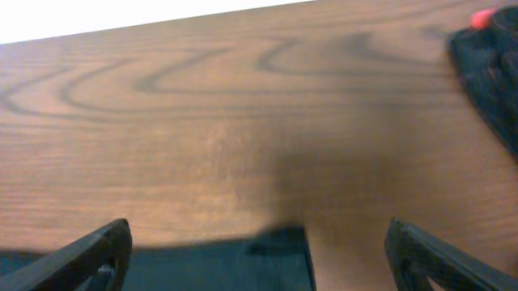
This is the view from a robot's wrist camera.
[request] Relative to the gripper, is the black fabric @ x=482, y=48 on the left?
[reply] No
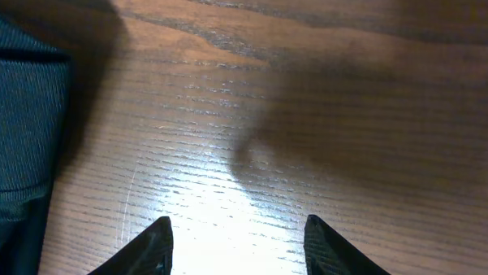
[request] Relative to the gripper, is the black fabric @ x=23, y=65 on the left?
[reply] Yes
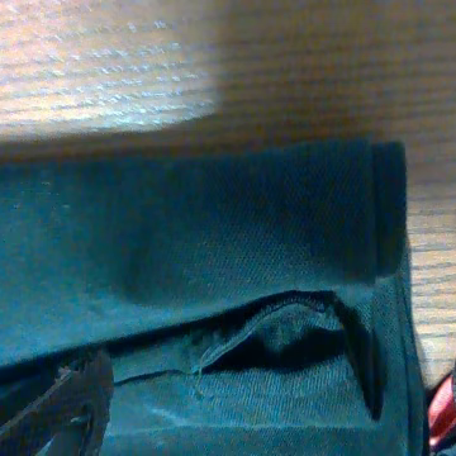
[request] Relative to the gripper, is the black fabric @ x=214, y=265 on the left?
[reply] Yes
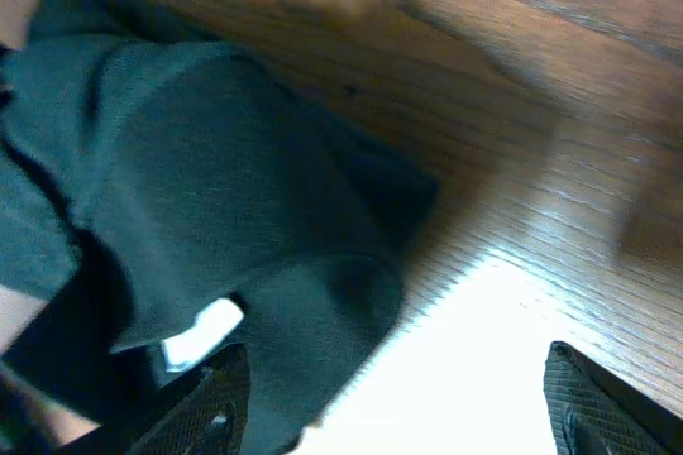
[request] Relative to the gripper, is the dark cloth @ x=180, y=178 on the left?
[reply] Yes
